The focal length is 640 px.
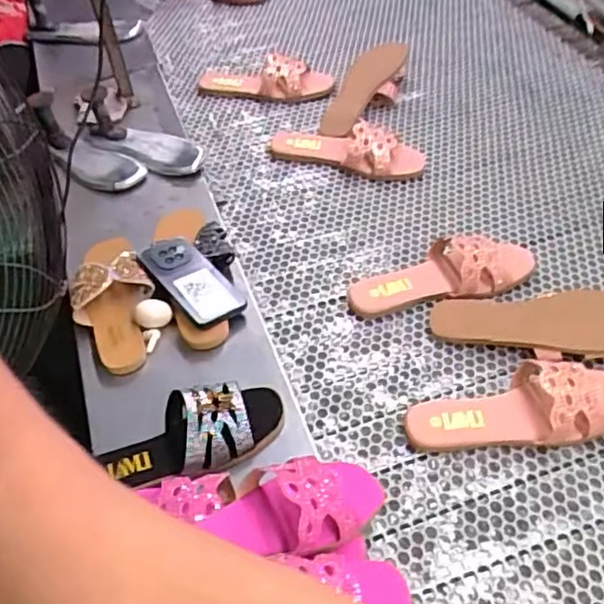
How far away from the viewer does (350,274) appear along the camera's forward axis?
3.053 feet

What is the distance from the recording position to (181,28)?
1.550 metres

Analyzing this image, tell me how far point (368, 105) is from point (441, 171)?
18.8 centimetres

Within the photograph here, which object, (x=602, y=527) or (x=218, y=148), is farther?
(x=218, y=148)

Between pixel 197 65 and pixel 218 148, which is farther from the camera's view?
pixel 197 65

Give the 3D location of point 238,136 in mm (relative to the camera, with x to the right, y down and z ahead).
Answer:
(-116, -302, 1175)

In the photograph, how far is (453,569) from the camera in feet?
2.125

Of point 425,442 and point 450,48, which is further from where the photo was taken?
point 450,48

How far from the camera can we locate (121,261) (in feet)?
2.966

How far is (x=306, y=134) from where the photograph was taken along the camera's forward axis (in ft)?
3.758

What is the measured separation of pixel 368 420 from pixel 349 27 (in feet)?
3.397

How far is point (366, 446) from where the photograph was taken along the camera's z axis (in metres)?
0.743

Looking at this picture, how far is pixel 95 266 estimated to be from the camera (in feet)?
2.969

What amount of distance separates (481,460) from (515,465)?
0.123 ft

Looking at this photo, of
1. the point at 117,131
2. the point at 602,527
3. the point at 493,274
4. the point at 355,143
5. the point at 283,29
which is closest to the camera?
the point at 602,527

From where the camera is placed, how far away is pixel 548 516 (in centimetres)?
67.5

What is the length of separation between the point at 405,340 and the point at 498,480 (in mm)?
214

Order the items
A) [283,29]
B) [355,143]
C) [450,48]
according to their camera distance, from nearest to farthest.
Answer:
[355,143]
[450,48]
[283,29]

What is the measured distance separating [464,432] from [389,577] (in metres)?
0.194

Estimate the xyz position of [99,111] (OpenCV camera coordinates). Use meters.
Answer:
(-0.368, -0.347, 1.167)

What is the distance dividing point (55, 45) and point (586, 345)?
4.570ft

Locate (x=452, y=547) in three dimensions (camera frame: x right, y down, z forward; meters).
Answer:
(0.155, 0.253, 0.662)

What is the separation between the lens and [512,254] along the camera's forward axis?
91.2 cm
